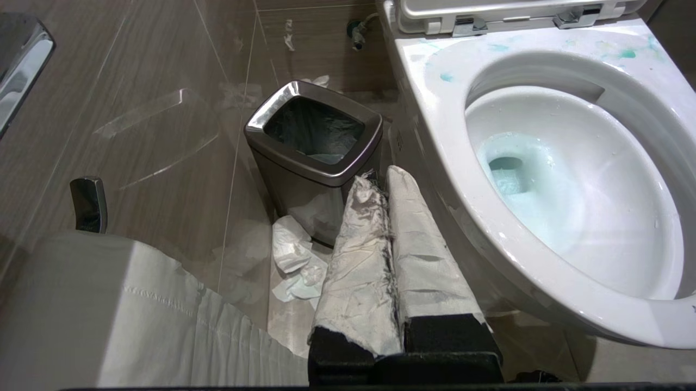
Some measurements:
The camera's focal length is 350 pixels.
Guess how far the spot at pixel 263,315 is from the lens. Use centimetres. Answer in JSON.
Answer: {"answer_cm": 74.2}
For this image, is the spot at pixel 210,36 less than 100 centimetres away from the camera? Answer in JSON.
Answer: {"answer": true}
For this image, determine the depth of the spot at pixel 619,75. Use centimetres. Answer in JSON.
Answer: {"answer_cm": 52.2}
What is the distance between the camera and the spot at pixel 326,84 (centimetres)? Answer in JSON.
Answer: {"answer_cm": 109.7}
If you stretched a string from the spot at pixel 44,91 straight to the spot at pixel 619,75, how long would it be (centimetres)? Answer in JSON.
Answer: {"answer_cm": 68.3}
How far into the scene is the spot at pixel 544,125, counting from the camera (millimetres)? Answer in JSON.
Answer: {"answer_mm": 623}
